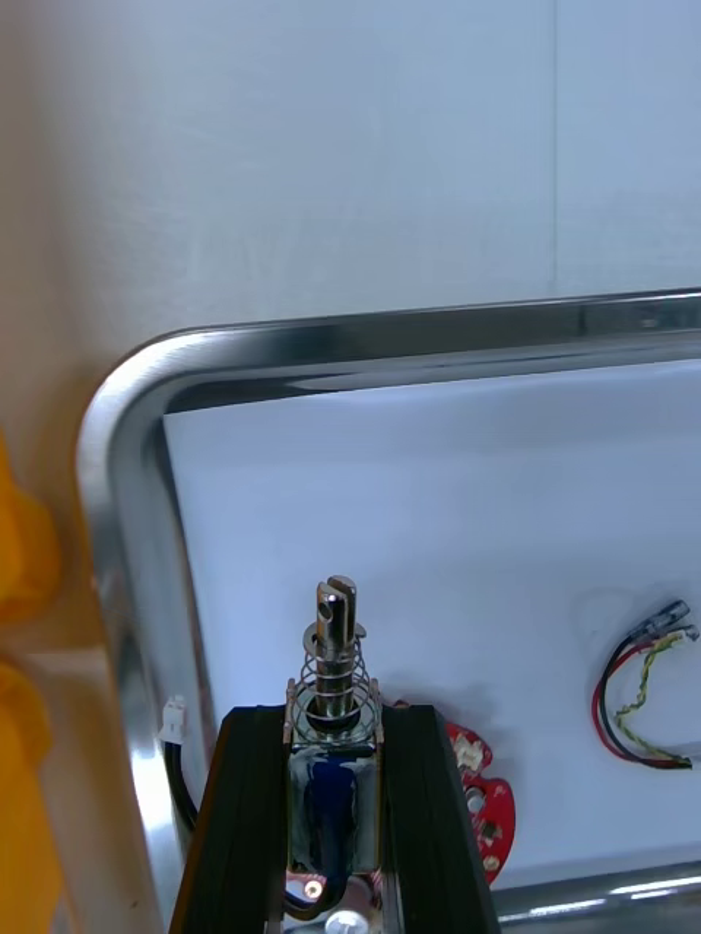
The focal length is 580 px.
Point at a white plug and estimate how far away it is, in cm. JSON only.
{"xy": [177, 721], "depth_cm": 18.4}
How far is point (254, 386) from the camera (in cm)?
17.6
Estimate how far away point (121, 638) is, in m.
0.166
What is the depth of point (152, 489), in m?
0.176
